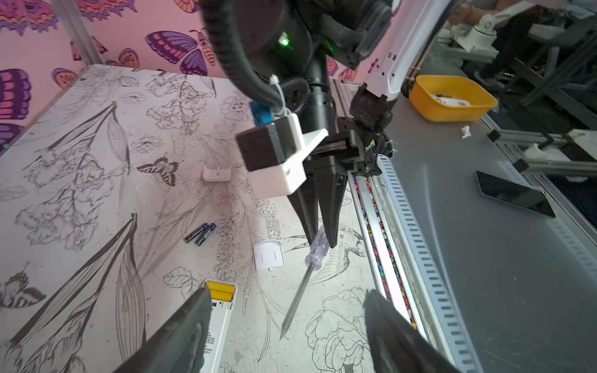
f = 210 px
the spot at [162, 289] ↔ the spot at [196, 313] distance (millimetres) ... 299
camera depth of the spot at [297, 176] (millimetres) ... 141
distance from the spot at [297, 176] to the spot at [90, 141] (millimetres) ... 541
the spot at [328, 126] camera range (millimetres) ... 217
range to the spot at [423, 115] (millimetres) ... 654
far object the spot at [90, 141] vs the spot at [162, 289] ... spot at [90, 141]
